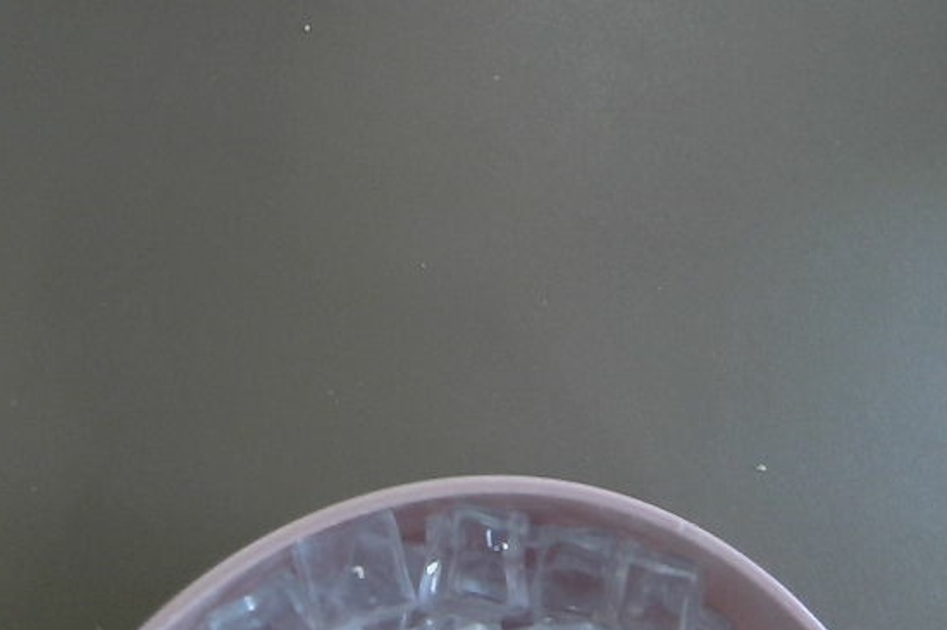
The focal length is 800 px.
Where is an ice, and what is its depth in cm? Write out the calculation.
Position in the image: (476, 575)
Endpoints: (426, 563), (524, 563)
Size in the image = 524 − 426 = 98 px
Physical size ≈ 2.4 cm
Distance from the camera = focal length × physical size / size in the image = 800 × 2.4 / 98 = 19.6 cm
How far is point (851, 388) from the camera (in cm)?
29.2
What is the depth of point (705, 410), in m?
0.283
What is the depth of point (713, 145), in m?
0.302
